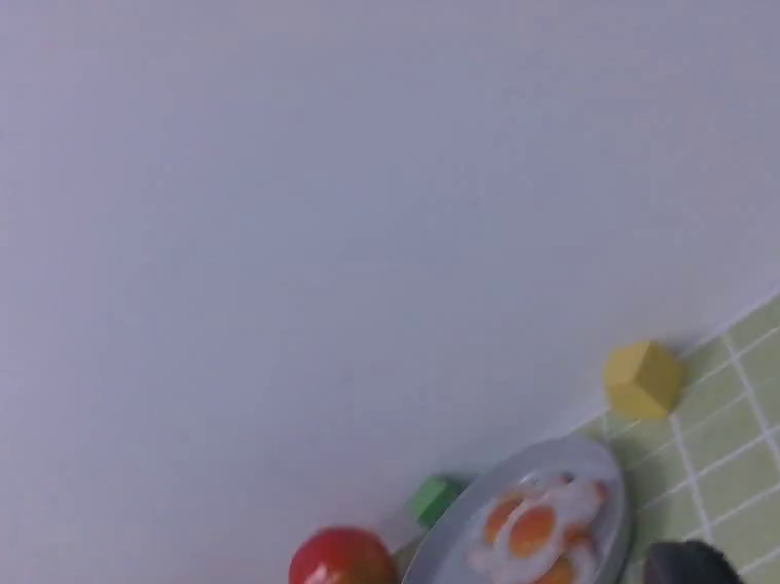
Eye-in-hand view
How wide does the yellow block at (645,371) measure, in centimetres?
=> It measures about 4.6 cm.
